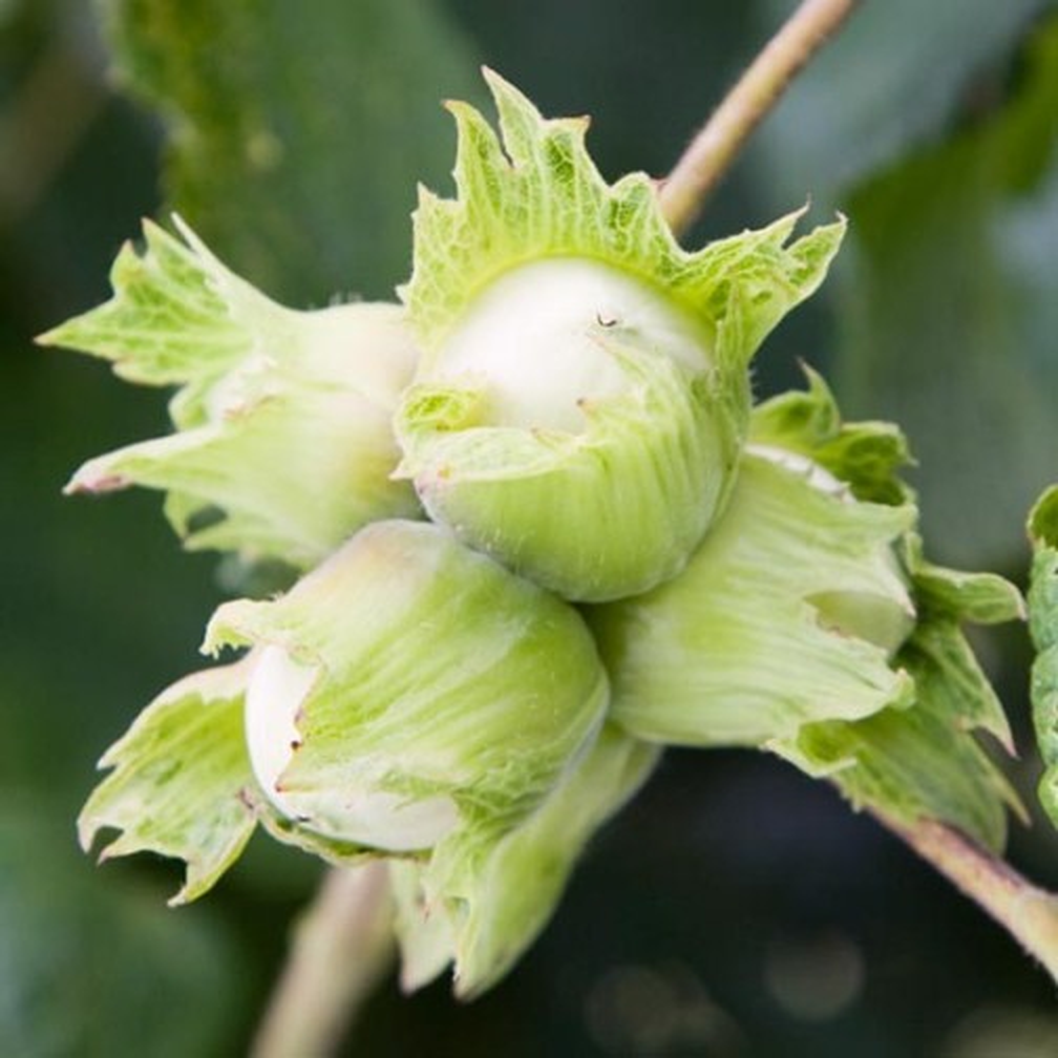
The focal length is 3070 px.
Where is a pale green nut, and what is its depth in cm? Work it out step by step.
Position in the image: (580, 360)
Edge pixels: (559, 120), (605, 599)
Size in the image = √((605 - 559)² + (599 - 120)²) = 481 px
Physical size ≈ 2.9 cm
Distance = focal length × physical size / size in the image = 3070 × 2.9 / 481 = 18.5 cm
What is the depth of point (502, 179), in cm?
18.4
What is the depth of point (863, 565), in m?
0.190
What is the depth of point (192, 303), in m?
0.203
